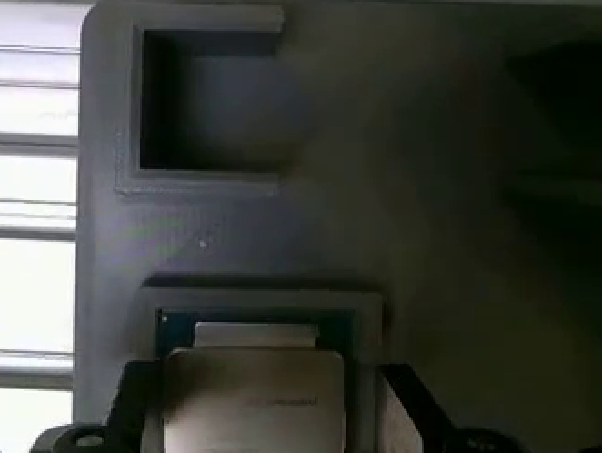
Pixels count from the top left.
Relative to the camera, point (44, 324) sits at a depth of 18.4 cm.
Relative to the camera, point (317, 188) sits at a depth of 18.3 cm.
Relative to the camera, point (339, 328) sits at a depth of 17.6 cm.
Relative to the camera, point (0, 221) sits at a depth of 18.1 cm.
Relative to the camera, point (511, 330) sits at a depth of 19.3 cm.
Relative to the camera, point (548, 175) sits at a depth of 18.9 cm.
